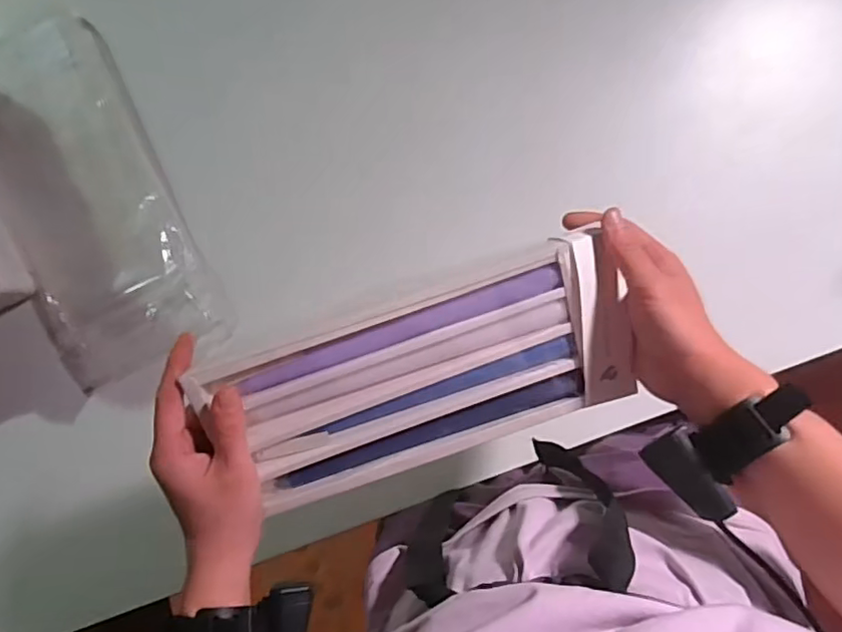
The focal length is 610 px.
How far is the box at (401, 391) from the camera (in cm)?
47.2
